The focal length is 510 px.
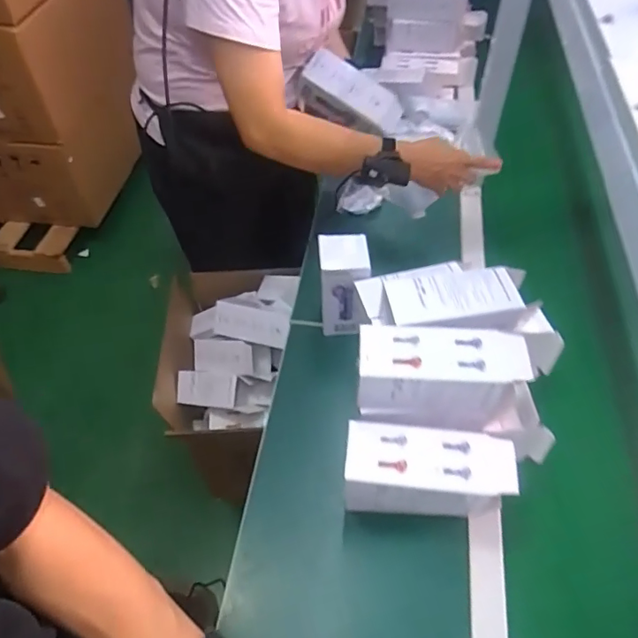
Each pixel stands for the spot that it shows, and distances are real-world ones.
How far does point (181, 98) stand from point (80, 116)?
0.97 m

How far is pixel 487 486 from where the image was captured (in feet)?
1.83

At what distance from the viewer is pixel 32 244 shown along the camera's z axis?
77.53 inches

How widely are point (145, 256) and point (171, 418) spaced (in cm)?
109.6

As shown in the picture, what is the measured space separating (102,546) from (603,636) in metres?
0.63

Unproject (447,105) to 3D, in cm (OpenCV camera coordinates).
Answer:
(32.4, -53.8, 128.0)

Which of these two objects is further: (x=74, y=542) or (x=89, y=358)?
(x=89, y=358)

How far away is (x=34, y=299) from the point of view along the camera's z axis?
2.09 metres

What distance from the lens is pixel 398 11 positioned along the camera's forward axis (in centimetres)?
132.6

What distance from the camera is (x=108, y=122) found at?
1.67 meters

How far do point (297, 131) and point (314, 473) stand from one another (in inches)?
20.42

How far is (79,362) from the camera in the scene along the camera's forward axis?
2.22m

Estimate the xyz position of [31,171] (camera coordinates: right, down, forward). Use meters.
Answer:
(-1.021, -0.522, 1.803)

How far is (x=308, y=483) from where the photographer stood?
0.77 metres

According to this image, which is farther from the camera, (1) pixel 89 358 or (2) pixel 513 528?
(1) pixel 89 358

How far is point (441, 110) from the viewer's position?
1253mm

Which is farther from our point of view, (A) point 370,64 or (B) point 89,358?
(B) point 89,358

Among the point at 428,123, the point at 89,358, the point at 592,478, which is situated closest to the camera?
the point at 592,478

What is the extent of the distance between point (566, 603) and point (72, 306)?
2.02 m

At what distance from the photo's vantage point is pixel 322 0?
792 millimetres

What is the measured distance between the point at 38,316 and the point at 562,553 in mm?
2087

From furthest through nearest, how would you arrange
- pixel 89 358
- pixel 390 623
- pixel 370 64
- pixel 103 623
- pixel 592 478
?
pixel 89 358, pixel 370 64, pixel 592 478, pixel 390 623, pixel 103 623

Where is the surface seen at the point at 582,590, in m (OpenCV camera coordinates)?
(0.356, 0.366, 0.685)
